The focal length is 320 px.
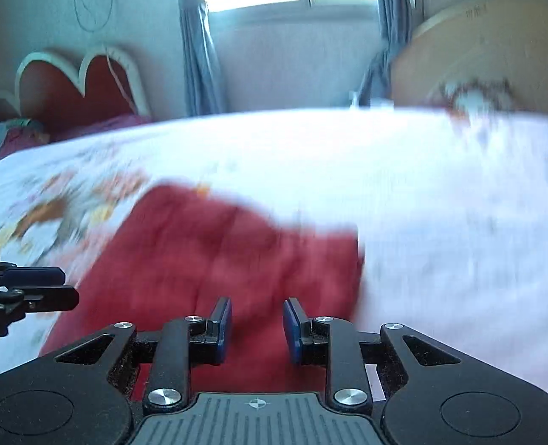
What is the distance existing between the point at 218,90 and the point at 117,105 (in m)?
0.601

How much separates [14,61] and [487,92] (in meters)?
2.649

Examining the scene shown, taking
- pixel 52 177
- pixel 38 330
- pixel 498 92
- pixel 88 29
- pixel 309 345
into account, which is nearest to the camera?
pixel 309 345

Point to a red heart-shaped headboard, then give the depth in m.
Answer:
[79,88], 1.418 m

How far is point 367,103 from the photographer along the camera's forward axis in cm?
128.6

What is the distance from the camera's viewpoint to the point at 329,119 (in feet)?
1.948

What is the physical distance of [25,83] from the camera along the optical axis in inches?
54.15

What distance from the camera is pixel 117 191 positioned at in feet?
1.568

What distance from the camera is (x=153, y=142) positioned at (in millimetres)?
627

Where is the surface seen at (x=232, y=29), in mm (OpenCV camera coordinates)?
(-184, -914, 1284)

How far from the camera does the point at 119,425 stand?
4.4 centimetres

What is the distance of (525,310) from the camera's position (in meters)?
0.214

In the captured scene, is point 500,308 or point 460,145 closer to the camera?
point 500,308

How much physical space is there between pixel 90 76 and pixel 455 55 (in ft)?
6.002

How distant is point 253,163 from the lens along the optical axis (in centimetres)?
48.6

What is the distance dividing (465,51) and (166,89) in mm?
1472

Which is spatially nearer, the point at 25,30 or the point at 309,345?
the point at 309,345

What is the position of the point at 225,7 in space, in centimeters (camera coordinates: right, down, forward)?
(-21.6, -103.1, 124.8)
